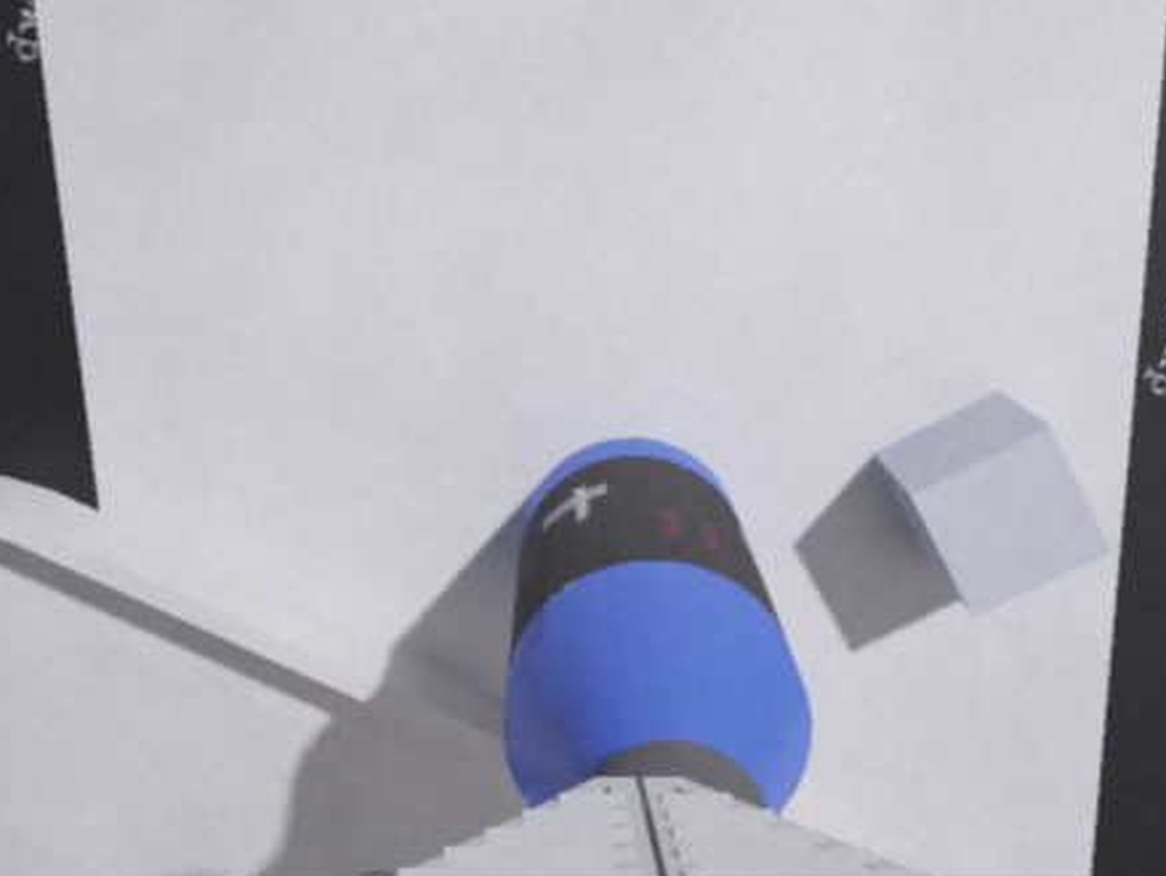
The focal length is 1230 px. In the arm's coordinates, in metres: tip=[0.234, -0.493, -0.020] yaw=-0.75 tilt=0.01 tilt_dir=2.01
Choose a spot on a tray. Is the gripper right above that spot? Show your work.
Tray: at (46, 770)
Spot straight below the gripper: (618, 604)
Error right in the image ≈ -0.145 m
Error up in the image ≈ -0.088 m
Image right, in the arm's axes = (cos(yaw), sin(yaw)) = (cos(-0.75), sin(-0.75)) = (0.732, -0.682)
Image up, in the arm's axes = (-sin(yaw), cos(yaw)) = (0.682, 0.732)
Move = error right × image right + error up × image up = -0.145 × (0.732, -0.682) + (-0.088) × (0.682, 0.732) = (-0.166, 0.034) m
New position = tip + move = (0.234, -0.493) + (-0.166, 0.034) = (0.068, -0.459) m
Distance to move = √((-0.166)² + 0.034²) = 0.169 m
Lined up (within 0.02 m)? 0.169 ≥ 0.02, so no
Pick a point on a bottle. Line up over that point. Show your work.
Bottle: at (648, 637)
Spot straight below the gripper: (618, 604)
Error right in the image ≈ 0.004 m
Error up in the image ≈ -0.003 m
Image right, in the arm's axes = (cos(yaw), sin(yaw)) = (cos(-0.75), sin(-0.75)) = (0.732, -0.682)
Image up, in the arm's axes = (-sin(yaw), cos(yaw)) = (0.682, 0.732)
Move = error right × image right + error up × image up = 0.004 × (0.732, -0.682) + (-0.003) × (0.682, 0.732) = (0.001, -0.005) m
New position = tip + move = (0.234, -0.493) + (0.001, -0.005) = (0.235, -0.498) m
Distance to move = √(0.001² + (-0.005)²) = 0.005 m
Lined up before the move (within 0.02 m)? 0.005 < 0.02, so yes
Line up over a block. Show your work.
Block: at (994, 501)
Spot straight below the gripper: (618, 604)
Error right in the image ≈ 0.083 m
Error up in the image ≈ -0.004 m
Image right, in the arm's axes = (cos(yaw), sin(yaw)) = (cos(-0.75), sin(-0.75)) = (0.732, -0.682)
Image up, in the arm's axes = (-sin(yaw), cos(yaw)) = (0.682, 0.732)
Move = error right × image right + error up × image up = 0.083 × (0.732, -0.682) + (-0.004) × (0.682, 0.732) = (0.058, -0.060) m
New position = tip + move = (0.234, -0.493) + (0.058, -0.060) = (0.292, -0.553) m
Distance to move = √(0.058² + (-0.060)²) = 0.083 m
Lined up before the move (within 0.02 m)? 0.083 ≥ 0.02, so no
